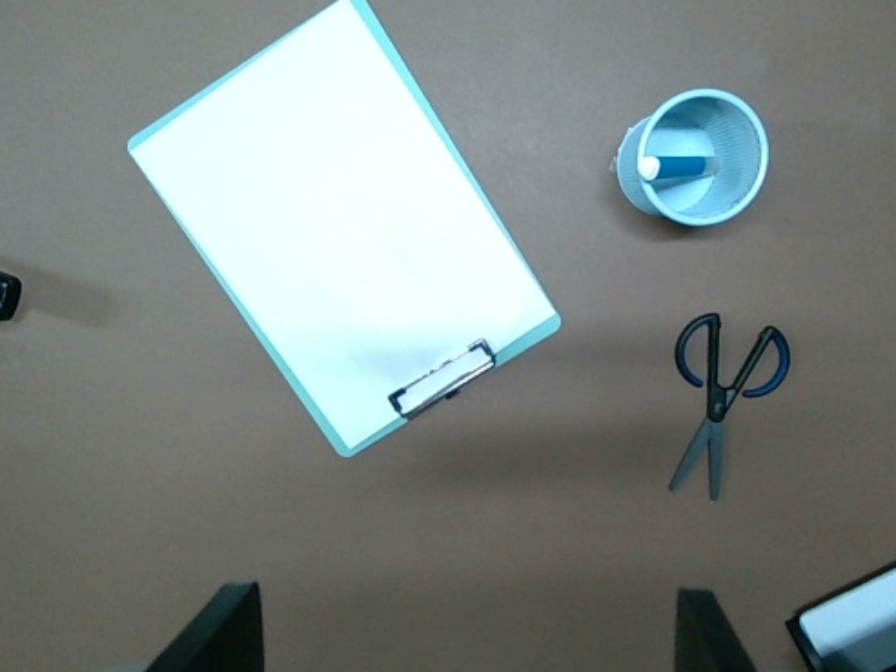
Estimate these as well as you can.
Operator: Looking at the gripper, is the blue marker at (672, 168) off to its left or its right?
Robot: right
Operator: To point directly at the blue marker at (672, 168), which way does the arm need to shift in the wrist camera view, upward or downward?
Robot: up
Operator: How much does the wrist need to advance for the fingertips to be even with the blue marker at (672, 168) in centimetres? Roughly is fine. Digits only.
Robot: 36
